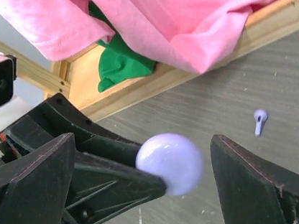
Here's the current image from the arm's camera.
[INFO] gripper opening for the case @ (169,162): 3 centimeters
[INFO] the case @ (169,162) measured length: 5 centimeters
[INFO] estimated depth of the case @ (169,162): 20 centimeters
